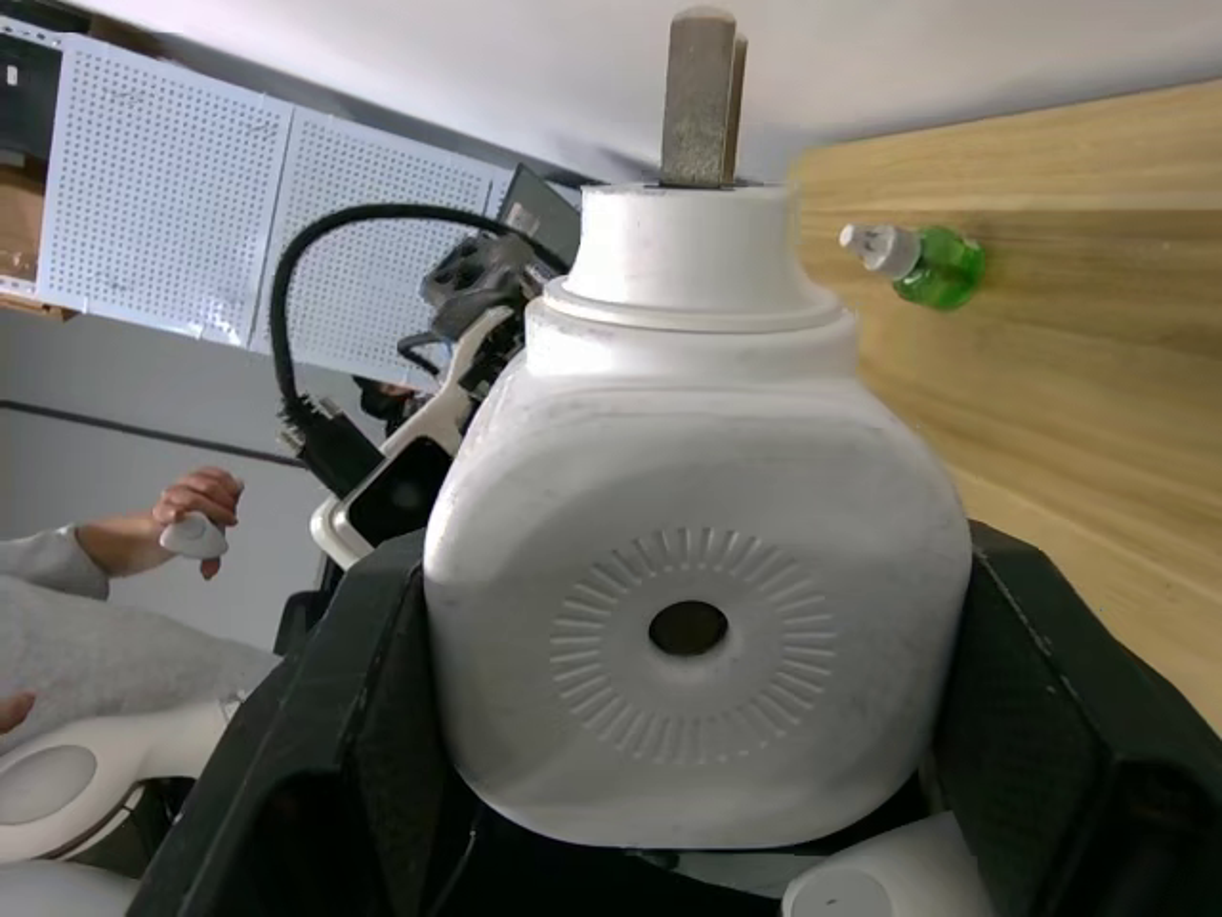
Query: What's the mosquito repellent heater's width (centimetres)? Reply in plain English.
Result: It measures about 5.3 centimeters.
